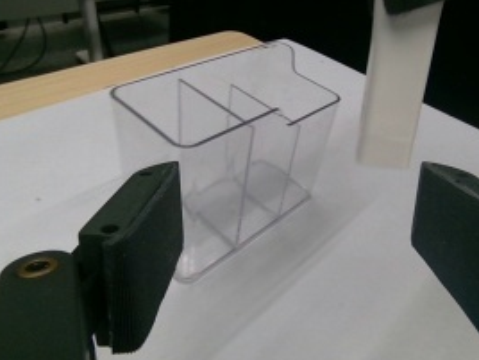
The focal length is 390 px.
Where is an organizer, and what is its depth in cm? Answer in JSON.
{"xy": [229, 115], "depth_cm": 19.9}
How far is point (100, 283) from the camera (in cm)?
7.2
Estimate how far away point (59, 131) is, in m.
0.321
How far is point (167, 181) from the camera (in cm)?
9.5
